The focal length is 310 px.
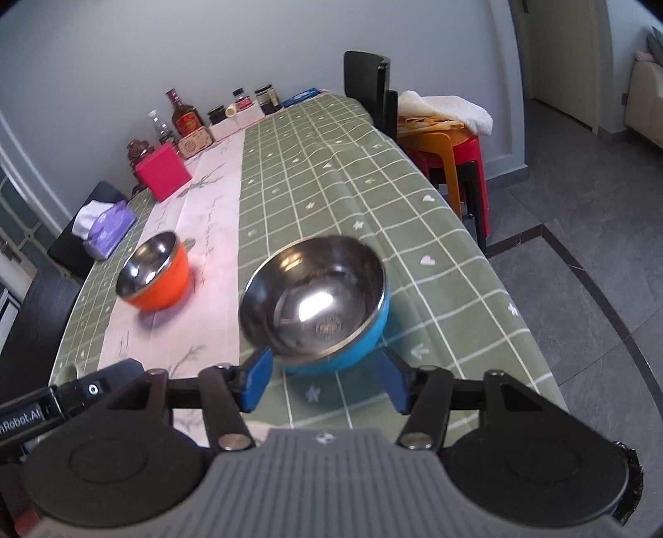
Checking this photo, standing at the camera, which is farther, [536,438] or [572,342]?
[572,342]

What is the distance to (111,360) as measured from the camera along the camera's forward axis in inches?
15.68

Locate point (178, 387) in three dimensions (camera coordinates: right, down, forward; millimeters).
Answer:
(-44, 32, 81)

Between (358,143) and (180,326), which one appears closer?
(180,326)

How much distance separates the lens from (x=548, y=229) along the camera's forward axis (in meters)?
1.130

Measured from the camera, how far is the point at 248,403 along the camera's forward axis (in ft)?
0.295

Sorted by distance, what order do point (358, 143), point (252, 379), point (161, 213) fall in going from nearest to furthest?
point (252, 379) → point (358, 143) → point (161, 213)

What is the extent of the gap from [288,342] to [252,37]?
3.449 ft

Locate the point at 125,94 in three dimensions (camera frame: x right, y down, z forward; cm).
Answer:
(-74.1, -68.0, 81.1)

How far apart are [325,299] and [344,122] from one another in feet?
1.718

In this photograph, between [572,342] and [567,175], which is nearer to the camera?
[572,342]

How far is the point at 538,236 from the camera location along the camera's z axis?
1.132m

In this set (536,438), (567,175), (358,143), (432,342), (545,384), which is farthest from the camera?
(567,175)

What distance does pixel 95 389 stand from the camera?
12.1cm

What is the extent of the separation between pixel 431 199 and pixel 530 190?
1351 mm

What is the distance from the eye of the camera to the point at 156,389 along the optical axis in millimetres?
73

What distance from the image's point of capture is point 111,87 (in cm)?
77.2

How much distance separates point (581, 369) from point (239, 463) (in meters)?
1.136

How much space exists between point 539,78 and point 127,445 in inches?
118.01

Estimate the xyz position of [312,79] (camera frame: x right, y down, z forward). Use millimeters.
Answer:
(-50, -714, 947)

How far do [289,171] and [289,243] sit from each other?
0.217 m

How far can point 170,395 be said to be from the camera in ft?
0.253

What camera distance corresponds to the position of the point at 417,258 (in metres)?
0.324
